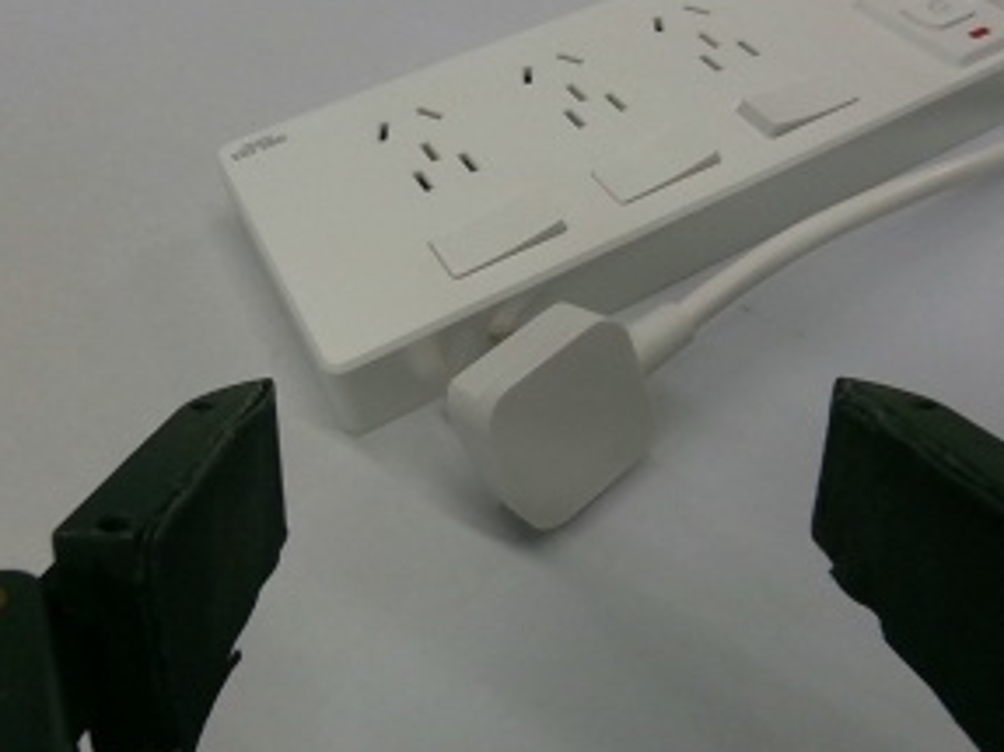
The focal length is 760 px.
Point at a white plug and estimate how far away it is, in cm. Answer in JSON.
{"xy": [550, 414], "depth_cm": 14.4}
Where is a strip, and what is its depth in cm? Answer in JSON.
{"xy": [617, 148], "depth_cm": 19.1}
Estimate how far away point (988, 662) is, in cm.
7.0
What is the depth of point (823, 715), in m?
0.136
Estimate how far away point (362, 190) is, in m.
0.189
